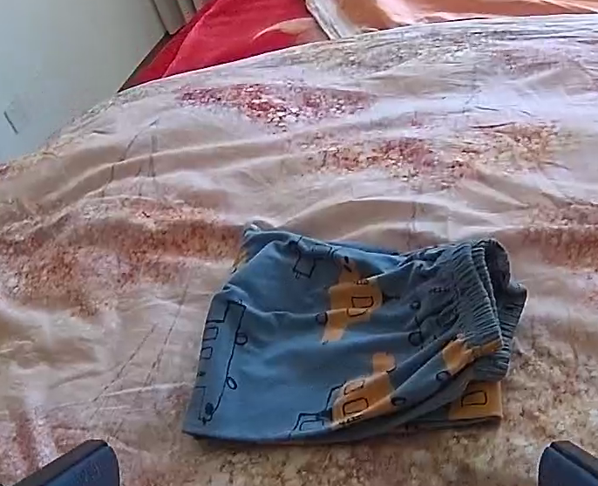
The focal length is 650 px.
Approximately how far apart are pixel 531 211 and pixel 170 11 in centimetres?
256.5

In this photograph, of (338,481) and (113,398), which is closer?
(338,481)

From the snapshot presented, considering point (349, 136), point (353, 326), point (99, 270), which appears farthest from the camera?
point (349, 136)

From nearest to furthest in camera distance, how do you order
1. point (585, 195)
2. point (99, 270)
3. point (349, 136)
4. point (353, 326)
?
point (353, 326), point (585, 195), point (99, 270), point (349, 136)

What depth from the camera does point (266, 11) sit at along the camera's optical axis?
4.349 ft

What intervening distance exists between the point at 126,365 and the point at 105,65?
216.7cm

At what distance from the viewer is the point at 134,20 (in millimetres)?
2623

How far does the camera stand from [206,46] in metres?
1.26

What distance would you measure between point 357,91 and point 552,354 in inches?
19.53

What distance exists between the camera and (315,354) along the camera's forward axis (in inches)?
18.22

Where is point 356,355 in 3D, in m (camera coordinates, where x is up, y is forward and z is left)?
(-0.078, 0.447, -0.039)

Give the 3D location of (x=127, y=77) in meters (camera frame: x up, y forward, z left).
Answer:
(0.690, 2.582, 0.709)

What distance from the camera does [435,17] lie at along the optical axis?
1102mm

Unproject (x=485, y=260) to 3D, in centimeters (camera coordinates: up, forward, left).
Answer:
(-1.1, 42.8, -12.6)

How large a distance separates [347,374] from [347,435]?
0.05 m

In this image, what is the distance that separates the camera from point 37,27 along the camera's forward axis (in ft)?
6.76

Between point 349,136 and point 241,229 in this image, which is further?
point 349,136

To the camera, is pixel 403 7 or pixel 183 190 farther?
pixel 403 7

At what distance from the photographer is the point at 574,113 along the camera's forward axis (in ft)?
2.14

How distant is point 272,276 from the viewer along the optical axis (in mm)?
513

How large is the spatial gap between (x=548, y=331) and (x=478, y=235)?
11.4cm

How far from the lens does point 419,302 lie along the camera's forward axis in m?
0.45

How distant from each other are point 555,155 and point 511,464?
335mm
